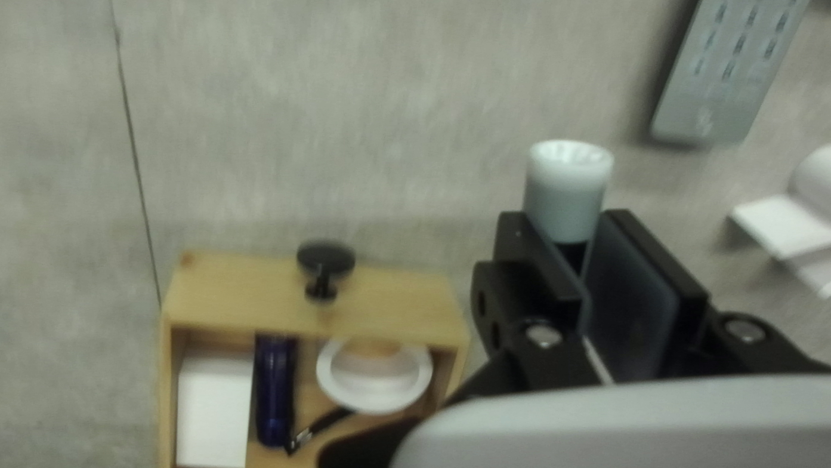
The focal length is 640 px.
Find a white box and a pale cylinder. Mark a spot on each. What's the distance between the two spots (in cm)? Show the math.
White box: pixel (215, 410), depth ~ 38.2 cm
Pale cylinder: pixel (569, 188), depth ~ 14.6 cm
Offset in the image plane ~ 16.6 cm
Depth offset = 38.2 - 14.6 = 23.6 cm
Straight-line distance = sqrt(offset in the image plane**2 + depth offset**2) = sqrt(16.6**2 + 23.6**2) = 28.9 cm
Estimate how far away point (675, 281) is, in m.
0.124
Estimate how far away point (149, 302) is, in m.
0.396
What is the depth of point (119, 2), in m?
0.294
